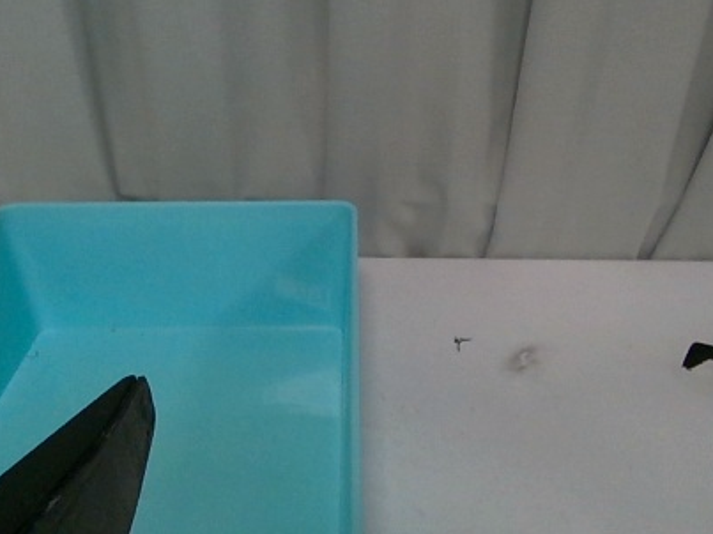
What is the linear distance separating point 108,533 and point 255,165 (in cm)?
46.8

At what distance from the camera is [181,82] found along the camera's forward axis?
0.492 meters

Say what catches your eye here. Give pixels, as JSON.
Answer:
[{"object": "teal box", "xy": [158, 381]}]

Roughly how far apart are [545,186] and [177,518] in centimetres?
35.5

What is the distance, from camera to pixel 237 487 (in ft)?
1.331

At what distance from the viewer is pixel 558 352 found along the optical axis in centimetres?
51.0

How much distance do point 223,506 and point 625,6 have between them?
1.302 feet

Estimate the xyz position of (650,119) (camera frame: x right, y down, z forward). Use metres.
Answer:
(0.215, -0.108, 0.509)

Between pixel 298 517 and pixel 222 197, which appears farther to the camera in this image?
pixel 222 197

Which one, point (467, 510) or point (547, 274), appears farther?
point (547, 274)

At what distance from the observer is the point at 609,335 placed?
1.725 feet

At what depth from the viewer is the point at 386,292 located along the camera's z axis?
572mm

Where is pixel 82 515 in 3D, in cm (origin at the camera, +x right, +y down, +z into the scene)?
(-3.1, 2.8, 8.1)

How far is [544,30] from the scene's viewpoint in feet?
1.527

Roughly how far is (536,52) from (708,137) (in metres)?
0.162

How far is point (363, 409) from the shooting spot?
1.511 ft

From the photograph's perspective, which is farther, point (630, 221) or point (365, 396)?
point (630, 221)

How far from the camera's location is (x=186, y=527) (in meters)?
0.383
